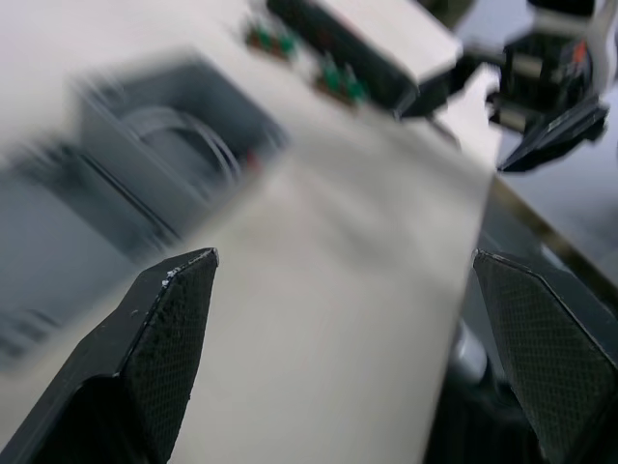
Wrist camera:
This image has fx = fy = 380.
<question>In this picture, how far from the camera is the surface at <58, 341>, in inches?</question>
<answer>5.3in</answer>
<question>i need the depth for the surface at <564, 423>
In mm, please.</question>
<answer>64mm</answer>
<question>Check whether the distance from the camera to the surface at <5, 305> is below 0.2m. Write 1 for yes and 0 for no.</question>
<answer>1</answer>
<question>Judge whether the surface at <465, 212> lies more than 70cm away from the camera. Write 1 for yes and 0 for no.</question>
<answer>0</answer>
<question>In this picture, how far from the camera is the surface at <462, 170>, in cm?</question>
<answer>40.7cm</answer>
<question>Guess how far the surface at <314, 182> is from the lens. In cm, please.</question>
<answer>26.6cm</answer>
